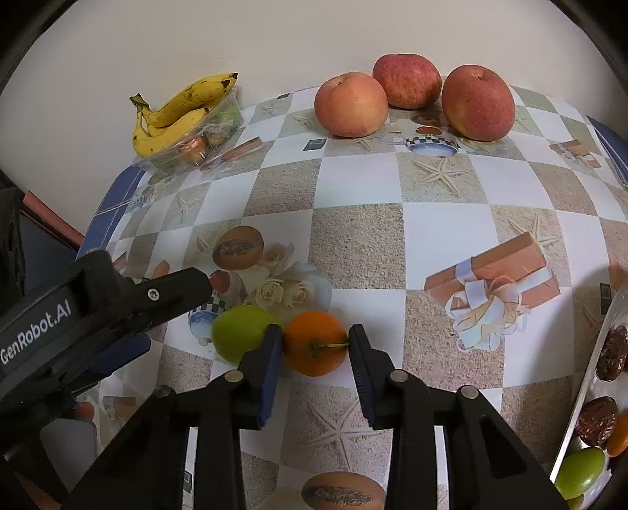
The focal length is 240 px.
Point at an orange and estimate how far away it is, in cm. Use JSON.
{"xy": [315, 342], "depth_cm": 11.1}
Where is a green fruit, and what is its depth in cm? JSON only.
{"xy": [240, 332], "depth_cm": 12.1}
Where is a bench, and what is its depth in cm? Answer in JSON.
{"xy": [361, 239], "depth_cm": 15.7}
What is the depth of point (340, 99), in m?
0.168
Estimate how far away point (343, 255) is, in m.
0.158
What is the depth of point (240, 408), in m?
0.064
